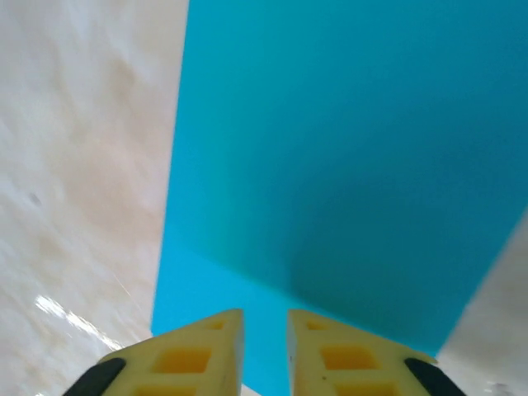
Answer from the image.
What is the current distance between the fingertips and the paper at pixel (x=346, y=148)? My estimate: 2.1 in.
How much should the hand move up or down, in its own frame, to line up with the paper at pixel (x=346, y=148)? Move 1.9 in up.
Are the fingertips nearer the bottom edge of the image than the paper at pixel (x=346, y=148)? Yes.
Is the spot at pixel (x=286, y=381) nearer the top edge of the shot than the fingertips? No.
